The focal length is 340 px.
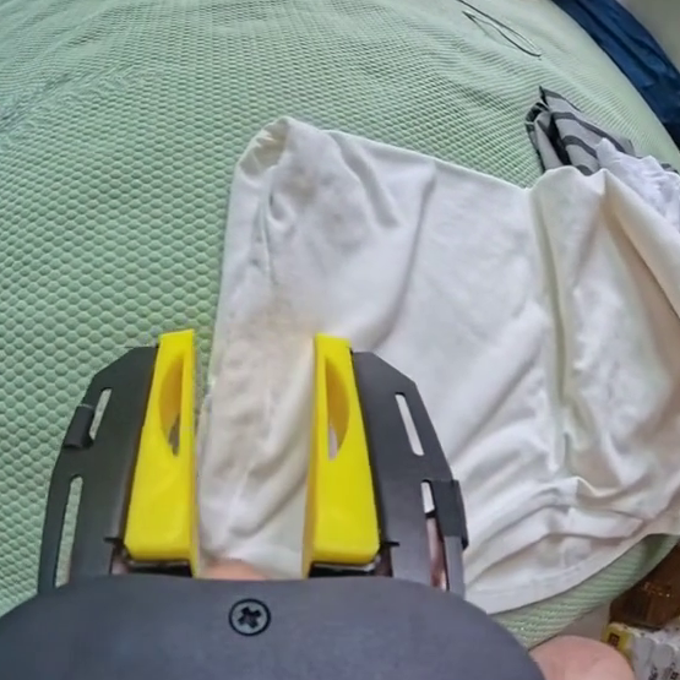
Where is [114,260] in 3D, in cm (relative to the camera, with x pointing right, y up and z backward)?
(-14.7, 5.6, -19.2)

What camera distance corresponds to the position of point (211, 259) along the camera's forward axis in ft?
0.703

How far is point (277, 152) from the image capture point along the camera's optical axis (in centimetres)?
24.9

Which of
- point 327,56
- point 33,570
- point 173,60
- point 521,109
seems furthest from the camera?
point 521,109

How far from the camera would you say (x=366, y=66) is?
0.324 m

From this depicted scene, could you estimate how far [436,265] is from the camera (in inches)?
10.67

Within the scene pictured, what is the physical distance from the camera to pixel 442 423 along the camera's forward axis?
24.4cm

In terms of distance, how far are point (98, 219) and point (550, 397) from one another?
0.388 meters

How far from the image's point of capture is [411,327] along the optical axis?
0.824 feet

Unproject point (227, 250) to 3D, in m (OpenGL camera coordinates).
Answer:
(-0.073, 0.061, -0.217)

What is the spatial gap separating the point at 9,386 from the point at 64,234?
11.5cm

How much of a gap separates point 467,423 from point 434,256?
0.130 meters

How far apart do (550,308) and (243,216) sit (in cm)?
27.9

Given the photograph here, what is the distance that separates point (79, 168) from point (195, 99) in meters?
0.119

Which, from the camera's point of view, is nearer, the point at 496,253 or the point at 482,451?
the point at 482,451

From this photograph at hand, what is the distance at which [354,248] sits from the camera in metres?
0.250

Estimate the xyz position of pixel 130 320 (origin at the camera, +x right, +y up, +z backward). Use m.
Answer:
(-0.130, 0.014, -0.188)

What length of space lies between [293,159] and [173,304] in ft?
0.486

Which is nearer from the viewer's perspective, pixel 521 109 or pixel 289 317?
pixel 289 317

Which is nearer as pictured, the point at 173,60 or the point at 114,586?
the point at 114,586

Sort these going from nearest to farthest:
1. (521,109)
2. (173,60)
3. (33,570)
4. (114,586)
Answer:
(114,586), (33,570), (173,60), (521,109)

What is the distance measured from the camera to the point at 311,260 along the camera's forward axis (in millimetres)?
236

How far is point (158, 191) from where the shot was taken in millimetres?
213
